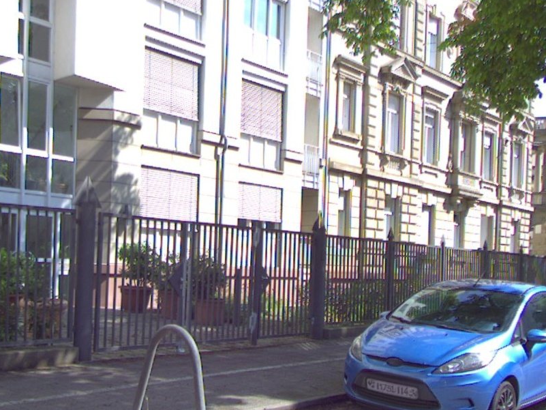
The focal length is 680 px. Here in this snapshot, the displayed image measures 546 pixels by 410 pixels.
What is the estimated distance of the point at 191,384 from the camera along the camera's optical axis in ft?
24.7

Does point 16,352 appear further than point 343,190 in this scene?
No

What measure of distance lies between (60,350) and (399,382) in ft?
13.9

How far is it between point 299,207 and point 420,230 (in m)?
8.20

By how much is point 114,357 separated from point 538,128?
3410 cm

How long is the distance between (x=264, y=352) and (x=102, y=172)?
7.72m

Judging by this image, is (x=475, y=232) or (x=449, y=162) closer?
(x=449, y=162)

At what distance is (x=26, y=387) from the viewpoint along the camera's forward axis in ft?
22.3

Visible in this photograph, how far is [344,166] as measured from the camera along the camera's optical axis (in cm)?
2418

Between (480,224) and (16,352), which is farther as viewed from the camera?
(480,224)

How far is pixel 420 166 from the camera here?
28716mm

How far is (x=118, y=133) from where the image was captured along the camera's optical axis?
1667cm

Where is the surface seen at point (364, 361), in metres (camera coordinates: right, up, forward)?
(0.93, -1.55, 7.02)

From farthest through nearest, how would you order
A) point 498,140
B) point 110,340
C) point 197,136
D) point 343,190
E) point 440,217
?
point 498,140, point 440,217, point 343,190, point 197,136, point 110,340

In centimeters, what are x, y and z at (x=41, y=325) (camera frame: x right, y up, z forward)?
(-304, -151, 851)

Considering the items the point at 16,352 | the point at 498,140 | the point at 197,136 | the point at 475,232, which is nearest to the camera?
the point at 16,352

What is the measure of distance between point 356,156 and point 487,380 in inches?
744

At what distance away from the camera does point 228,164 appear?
19766 millimetres

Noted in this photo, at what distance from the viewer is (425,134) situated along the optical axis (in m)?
29.1

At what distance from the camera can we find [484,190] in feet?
106

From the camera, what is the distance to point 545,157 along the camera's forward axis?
40.3 meters

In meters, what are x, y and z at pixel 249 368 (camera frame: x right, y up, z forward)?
(-0.32, -2.08, 8.85)

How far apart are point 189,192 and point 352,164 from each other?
7979 mm
